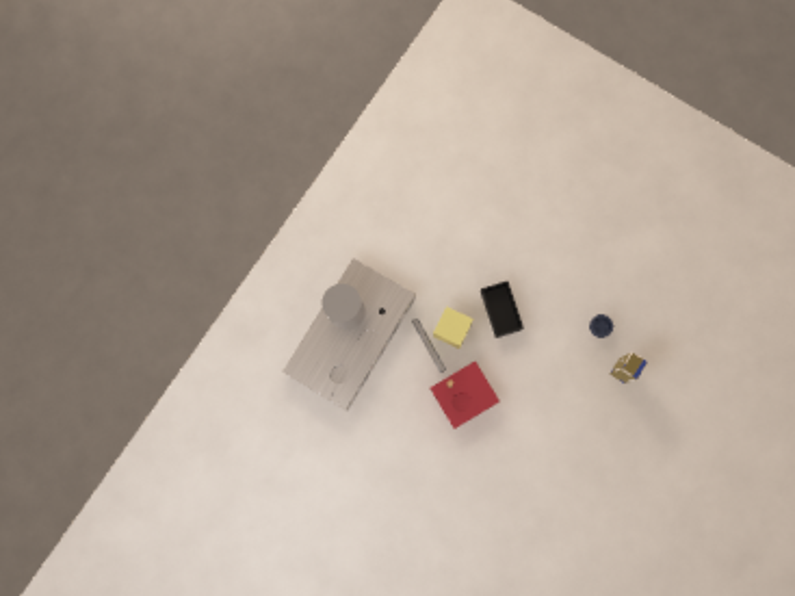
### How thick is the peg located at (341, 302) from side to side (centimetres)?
5 cm

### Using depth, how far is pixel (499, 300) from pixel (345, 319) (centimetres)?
22 cm

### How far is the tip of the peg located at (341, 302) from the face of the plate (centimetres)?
6 cm

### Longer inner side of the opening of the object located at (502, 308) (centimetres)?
6 cm

